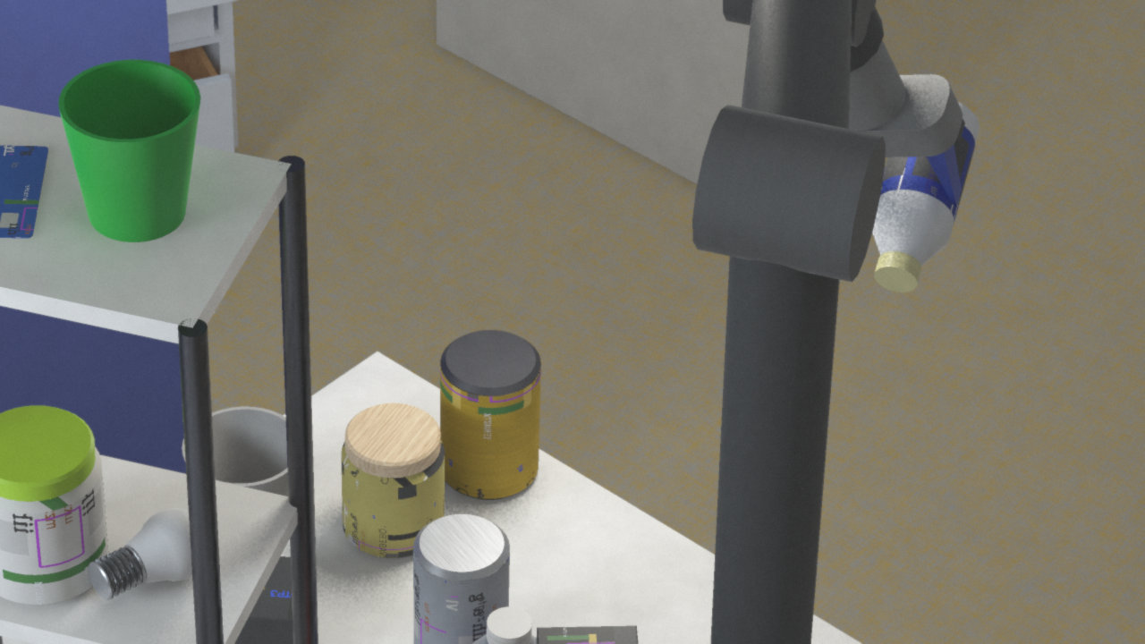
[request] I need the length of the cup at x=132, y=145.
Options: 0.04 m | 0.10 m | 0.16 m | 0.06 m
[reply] 0.10 m
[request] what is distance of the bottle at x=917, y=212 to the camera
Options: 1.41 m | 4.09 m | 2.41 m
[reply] 2.41 m
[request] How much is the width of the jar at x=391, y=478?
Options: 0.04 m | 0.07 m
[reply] 0.07 m
